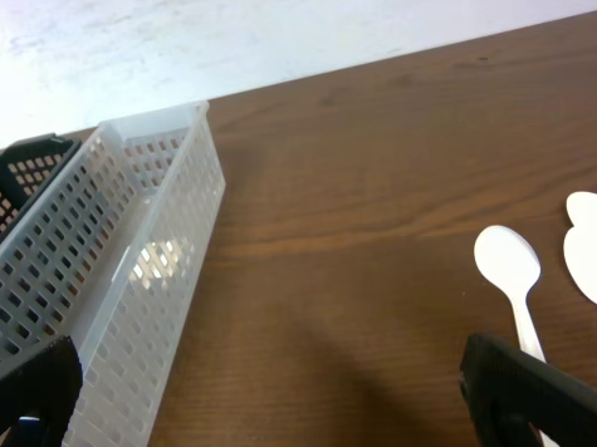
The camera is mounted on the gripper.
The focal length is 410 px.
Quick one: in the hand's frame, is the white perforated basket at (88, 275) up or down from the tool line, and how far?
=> 0.119 m down
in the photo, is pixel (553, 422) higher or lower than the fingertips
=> Lower
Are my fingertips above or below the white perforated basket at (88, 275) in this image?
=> Below
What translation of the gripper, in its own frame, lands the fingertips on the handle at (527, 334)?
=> 0.150 m right, 0.084 m down and 0.111 m forward
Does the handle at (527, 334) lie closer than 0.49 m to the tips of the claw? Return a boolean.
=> True
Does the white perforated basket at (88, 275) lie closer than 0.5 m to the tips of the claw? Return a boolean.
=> True
